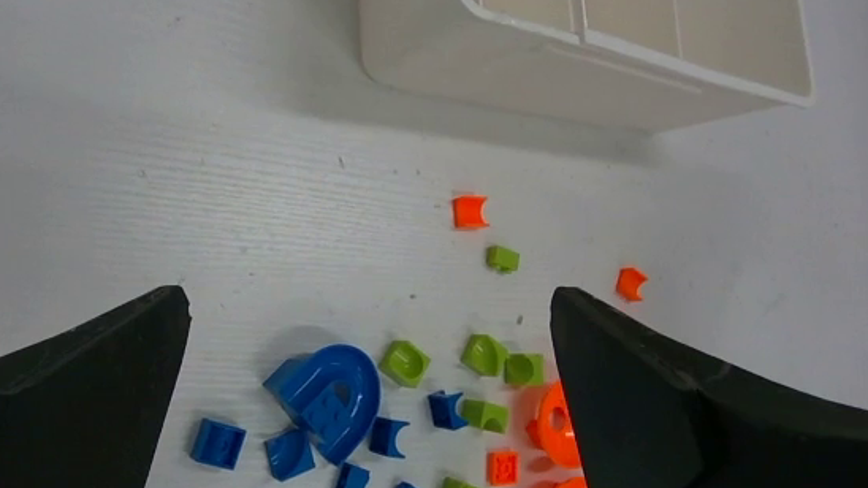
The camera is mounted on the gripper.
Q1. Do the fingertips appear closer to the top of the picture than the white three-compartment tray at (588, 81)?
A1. No.

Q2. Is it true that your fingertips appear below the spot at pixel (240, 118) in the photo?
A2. Yes.

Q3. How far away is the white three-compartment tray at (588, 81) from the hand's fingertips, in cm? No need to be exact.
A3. Estimated at 20 cm.

